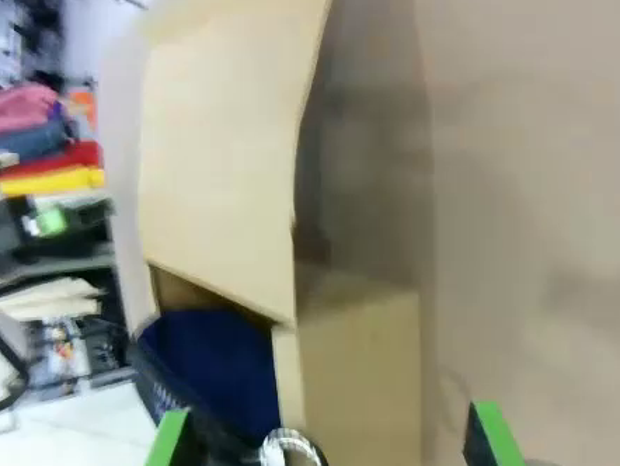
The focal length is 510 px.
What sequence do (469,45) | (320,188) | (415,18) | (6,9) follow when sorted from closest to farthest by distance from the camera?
(469,45) < (415,18) < (320,188) < (6,9)

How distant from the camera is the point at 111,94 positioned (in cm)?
77.0

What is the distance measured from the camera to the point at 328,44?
12.36 inches

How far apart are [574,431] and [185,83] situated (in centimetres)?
32.4

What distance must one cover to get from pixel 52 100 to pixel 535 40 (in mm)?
1969

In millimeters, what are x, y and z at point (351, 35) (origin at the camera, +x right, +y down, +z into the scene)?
(25, -121, 296)

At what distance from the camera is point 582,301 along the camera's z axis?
197 mm

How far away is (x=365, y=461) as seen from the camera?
0.268 metres

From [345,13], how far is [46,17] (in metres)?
7.078

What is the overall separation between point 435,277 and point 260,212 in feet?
0.328

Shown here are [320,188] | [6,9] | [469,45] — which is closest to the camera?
[469,45]

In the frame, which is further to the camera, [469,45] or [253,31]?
[253,31]

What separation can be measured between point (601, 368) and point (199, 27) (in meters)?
0.321

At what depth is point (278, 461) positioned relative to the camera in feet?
0.781

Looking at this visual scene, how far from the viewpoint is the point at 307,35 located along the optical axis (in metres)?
0.230

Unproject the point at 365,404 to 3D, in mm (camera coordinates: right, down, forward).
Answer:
(30, 93, 264)

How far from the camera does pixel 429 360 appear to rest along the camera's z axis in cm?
28.1

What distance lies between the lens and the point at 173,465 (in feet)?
0.415

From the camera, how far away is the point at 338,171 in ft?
1.070

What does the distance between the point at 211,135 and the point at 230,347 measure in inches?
6.68

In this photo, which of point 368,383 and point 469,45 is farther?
point 368,383

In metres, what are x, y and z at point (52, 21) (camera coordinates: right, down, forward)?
(-3.454, -2.892, 5.851)

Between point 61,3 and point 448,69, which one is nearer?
point 448,69
